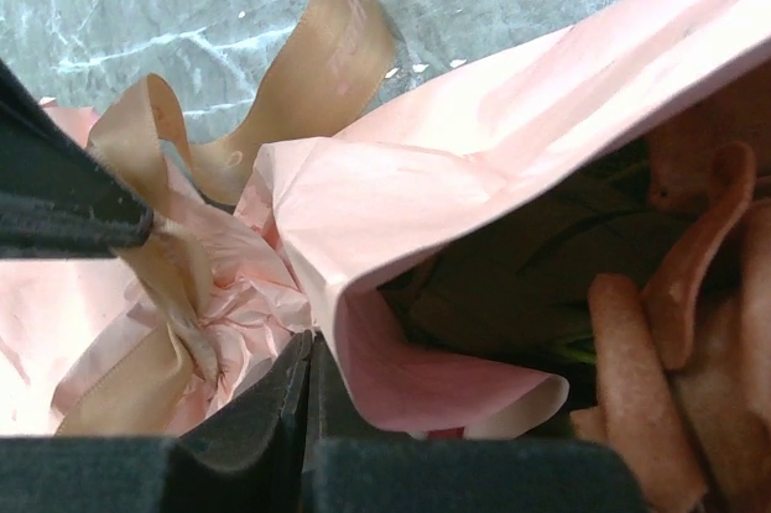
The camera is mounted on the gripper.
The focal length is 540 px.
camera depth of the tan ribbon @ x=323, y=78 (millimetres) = 139
